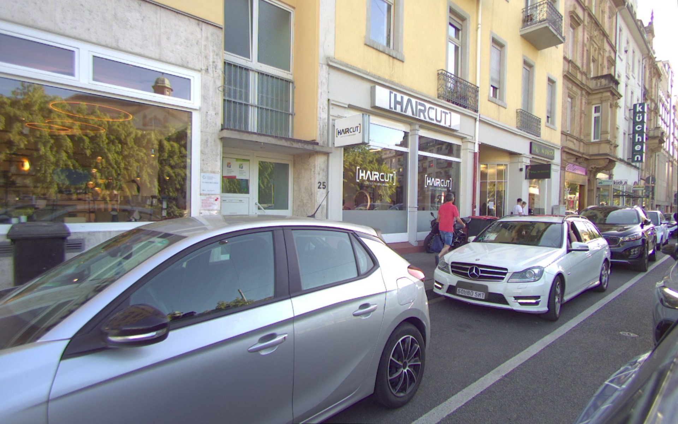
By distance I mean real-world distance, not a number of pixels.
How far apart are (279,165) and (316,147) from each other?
174cm

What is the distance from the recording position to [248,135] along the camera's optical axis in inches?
252

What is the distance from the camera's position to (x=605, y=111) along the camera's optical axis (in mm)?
20604

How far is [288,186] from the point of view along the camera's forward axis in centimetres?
830

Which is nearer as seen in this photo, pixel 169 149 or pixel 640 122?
pixel 169 149

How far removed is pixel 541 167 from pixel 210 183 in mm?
14073

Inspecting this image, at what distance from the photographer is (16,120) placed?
11.8 metres

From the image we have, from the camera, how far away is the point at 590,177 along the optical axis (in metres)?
21.3

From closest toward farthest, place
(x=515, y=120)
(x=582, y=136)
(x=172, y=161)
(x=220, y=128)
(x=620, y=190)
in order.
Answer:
(x=220, y=128) < (x=172, y=161) < (x=515, y=120) < (x=582, y=136) < (x=620, y=190)

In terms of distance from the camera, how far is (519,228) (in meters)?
6.68

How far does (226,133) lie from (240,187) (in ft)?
5.26

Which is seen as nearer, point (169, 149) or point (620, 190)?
point (169, 149)

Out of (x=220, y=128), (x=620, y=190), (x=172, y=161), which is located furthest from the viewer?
(x=620, y=190)

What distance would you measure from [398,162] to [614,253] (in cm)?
536

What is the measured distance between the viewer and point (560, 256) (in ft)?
16.7

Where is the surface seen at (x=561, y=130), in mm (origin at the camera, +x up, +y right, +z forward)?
(3783, 11589, 17912)

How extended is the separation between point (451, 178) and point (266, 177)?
6.22 metres

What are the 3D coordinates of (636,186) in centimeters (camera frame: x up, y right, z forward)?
(181, 2686, 3119)

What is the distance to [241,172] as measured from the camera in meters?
7.46

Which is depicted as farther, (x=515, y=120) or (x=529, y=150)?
(x=529, y=150)

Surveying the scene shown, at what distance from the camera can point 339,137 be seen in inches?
311

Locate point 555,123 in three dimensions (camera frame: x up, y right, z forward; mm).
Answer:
(4028, 10979, 17375)

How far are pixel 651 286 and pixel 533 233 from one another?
2288 mm
